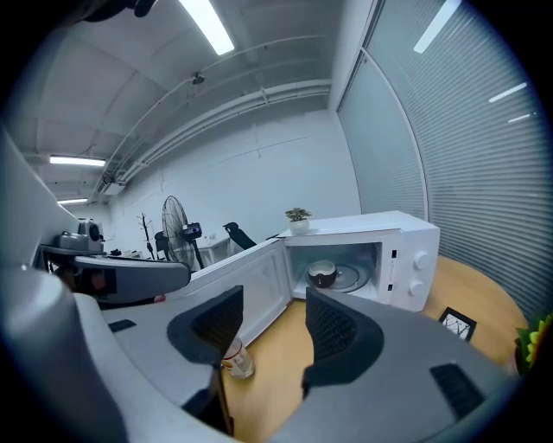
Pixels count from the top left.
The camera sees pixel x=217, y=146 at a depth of 2.15 m.
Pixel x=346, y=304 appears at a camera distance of 0.06 m.
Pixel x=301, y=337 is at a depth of 0.29 m.
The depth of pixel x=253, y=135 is 2.03 m.
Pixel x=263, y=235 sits 2.21 m from the camera.
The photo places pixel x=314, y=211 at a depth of 1.98 m.
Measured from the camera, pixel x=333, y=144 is 1.79 m away.
